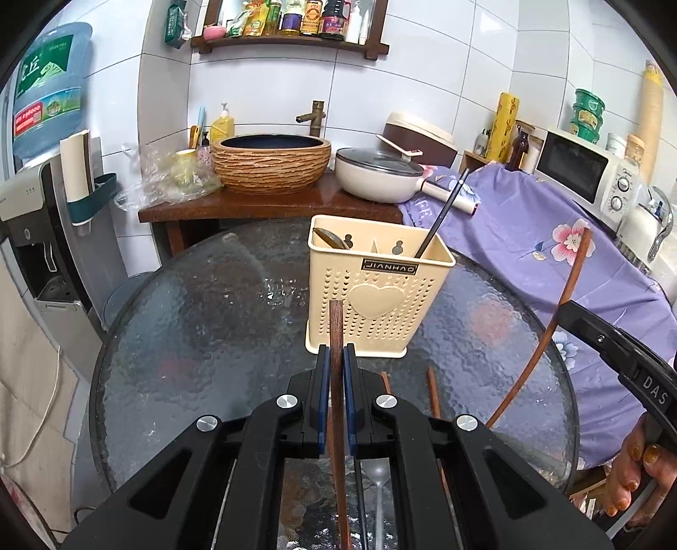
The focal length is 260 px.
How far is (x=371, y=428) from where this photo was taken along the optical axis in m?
0.070

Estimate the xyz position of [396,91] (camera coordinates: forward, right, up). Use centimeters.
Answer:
(85.5, 24.8, 81.8)

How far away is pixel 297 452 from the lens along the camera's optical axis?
6.7 centimetres

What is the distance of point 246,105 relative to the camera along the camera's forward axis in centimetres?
80.8

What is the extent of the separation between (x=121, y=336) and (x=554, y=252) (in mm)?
1057

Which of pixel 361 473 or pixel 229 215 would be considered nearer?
pixel 361 473

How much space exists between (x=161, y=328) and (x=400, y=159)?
801 mm

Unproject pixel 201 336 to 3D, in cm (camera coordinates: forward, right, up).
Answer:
(31.0, -18.3, -7.0)

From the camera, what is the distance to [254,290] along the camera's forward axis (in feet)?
1.308

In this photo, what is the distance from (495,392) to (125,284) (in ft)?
3.417

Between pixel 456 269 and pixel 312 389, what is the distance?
52.7 cm

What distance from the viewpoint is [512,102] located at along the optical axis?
0.726m

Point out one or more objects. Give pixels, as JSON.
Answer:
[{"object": "round glass table", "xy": [203, 305]}]

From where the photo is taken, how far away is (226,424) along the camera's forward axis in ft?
0.225

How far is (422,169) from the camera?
74.1cm

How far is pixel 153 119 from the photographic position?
53.3cm

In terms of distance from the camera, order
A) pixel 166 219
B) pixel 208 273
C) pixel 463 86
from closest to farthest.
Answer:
pixel 208 273 → pixel 166 219 → pixel 463 86

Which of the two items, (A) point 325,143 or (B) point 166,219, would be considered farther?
(A) point 325,143
